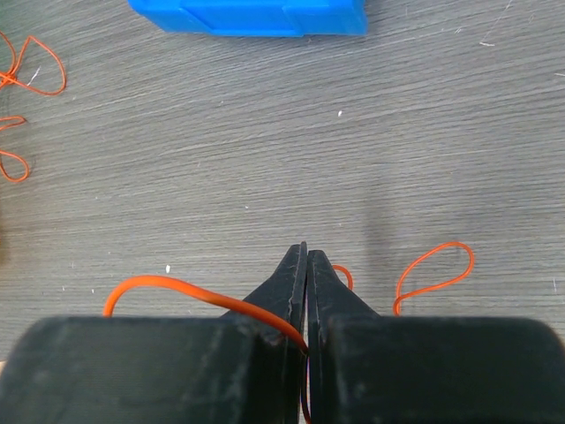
please estimate depth for the spot at pixel 193,215
Give it in cm.
=> 29.5cm.
If I drew a straight line from the spot at pixel 555,278 to the spot at pixel 193,215, how long would it be in cm?
=> 24.0cm.
Let me know the depth of the spot at pixel 208,63. Give it in cm.
=> 29.8cm.
At what distance from the camera does the spot at pixel 274,192 appear in cm?
=> 26.8cm.
What's the depth to the spot at pixel 244,34 in cm?
=> 25.9cm.
Estimate the distance from the camera to the spot at pixel 42,84. Give it in cm.
=> 37.6cm.
